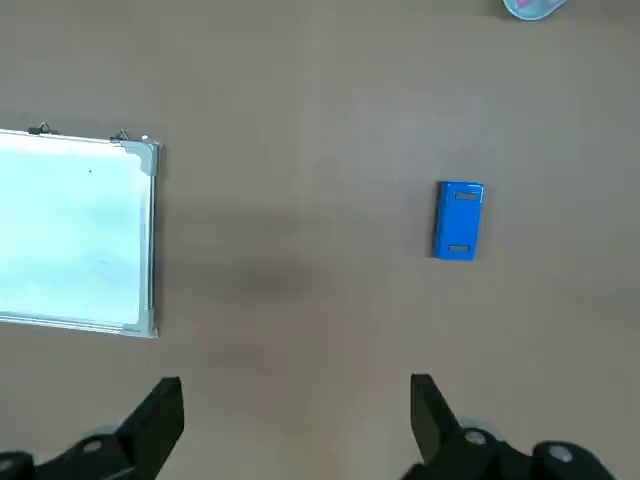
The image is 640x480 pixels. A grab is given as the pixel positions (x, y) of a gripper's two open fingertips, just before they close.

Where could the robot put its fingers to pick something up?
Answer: [[426, 217], [482, 226]]

